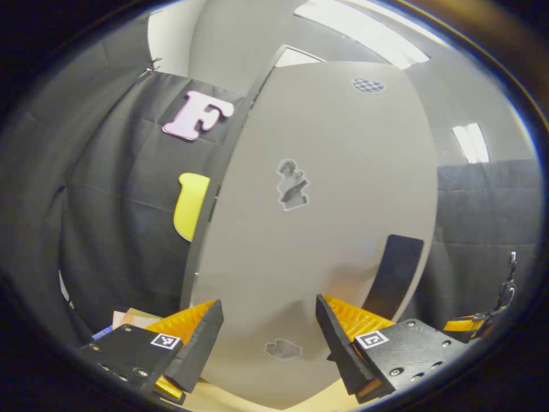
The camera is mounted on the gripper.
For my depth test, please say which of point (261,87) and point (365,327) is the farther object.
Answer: point (261,87)
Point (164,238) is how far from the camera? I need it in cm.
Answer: 64.5
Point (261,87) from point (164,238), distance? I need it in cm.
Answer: 69.7
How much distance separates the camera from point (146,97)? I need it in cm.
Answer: 59.7
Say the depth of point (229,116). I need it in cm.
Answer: 85.1
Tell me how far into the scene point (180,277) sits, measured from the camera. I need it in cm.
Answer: 65.5
